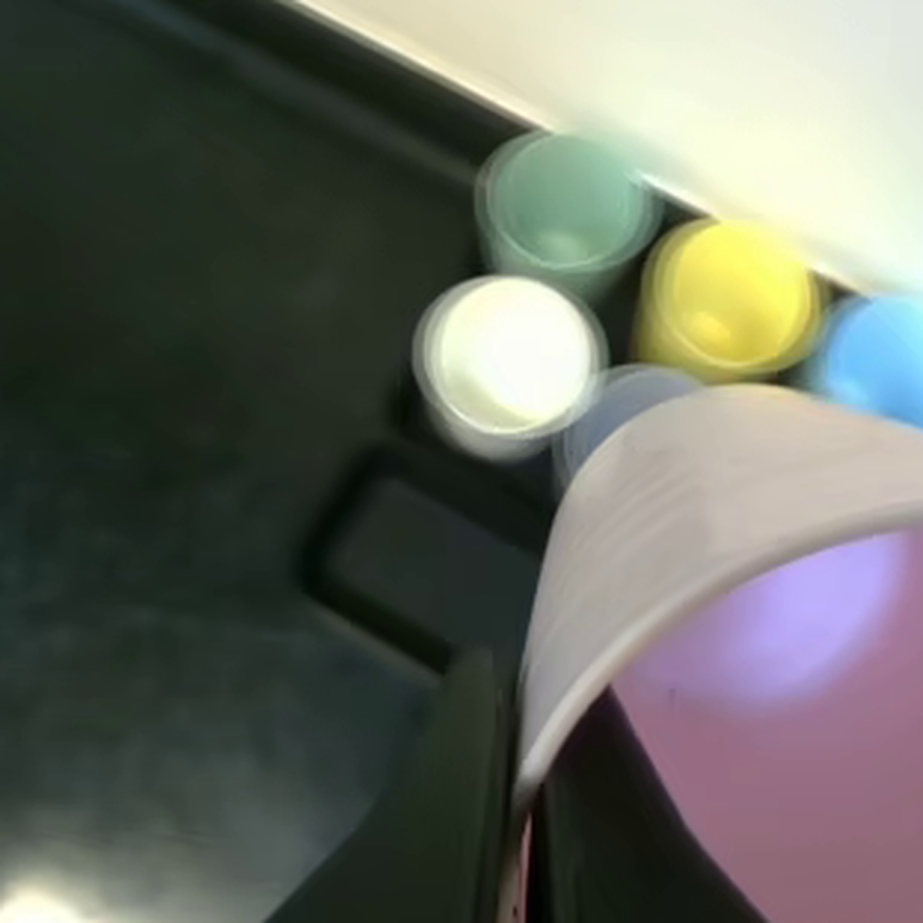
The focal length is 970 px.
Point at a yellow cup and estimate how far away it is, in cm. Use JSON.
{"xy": [725, 310], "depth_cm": 45.3}
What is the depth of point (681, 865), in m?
0.061
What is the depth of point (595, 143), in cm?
46.2
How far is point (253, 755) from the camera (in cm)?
44.6
